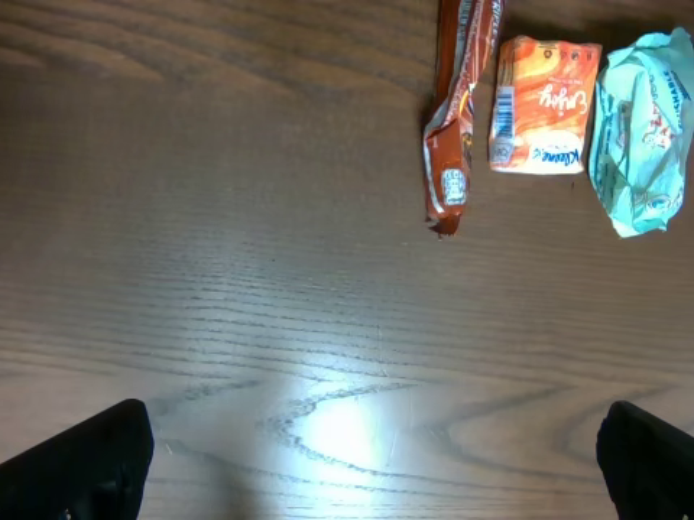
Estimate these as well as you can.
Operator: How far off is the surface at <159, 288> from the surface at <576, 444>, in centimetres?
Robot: 31.8 cm
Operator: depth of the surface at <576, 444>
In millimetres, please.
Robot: 345 mm
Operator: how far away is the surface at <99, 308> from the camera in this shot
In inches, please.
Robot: 11.6 in
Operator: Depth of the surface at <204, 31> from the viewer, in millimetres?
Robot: 264 mm
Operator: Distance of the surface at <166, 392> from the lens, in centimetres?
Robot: 31.0 cm
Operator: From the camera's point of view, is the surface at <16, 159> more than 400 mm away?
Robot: No
